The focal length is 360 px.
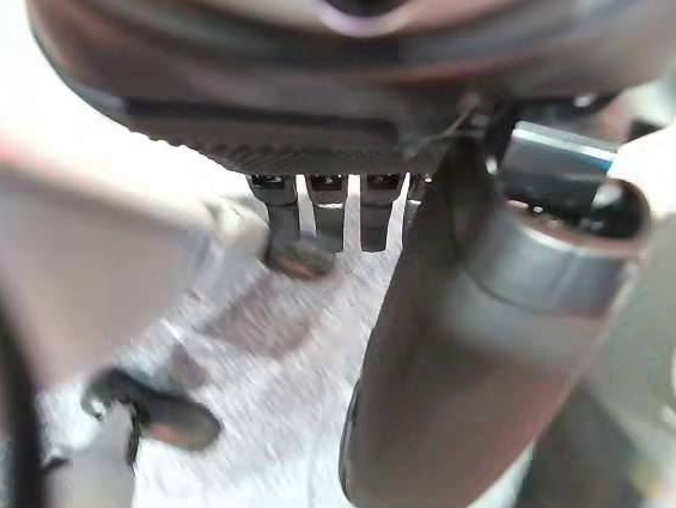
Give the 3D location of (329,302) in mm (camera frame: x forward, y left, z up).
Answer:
(580, 12, -79)

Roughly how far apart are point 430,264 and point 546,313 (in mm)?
19

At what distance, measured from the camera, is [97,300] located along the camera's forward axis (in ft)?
0.489

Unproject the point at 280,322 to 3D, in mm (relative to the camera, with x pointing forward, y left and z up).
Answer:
(573, 89, -110)

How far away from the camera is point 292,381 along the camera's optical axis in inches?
23.07

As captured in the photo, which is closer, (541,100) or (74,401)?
(541,100)

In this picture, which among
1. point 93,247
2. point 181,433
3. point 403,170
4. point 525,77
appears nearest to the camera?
point 525,77

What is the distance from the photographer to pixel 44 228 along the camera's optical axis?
116 millimetres

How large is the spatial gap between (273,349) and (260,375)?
47 mm

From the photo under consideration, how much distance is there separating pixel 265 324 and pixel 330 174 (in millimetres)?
506

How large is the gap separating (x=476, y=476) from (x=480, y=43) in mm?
77

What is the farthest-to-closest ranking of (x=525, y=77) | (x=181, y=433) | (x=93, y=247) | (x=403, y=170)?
(x=181, y=433), (x=93, y=247), (x=403, y=170), (x=525, y=77)

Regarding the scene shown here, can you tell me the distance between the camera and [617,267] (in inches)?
1.90

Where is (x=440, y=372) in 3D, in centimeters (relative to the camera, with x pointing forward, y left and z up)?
(6.1, -1.8, -2.1)

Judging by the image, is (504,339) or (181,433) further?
(181,433)

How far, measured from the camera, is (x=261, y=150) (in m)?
0.078

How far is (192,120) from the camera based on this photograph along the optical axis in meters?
0.062

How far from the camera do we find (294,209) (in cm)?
15.1

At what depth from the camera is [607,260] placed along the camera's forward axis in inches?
1.86

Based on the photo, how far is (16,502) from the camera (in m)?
0.120

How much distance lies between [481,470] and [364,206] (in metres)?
0.111

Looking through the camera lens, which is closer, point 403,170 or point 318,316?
point 403,170

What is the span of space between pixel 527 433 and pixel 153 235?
153 millimetres
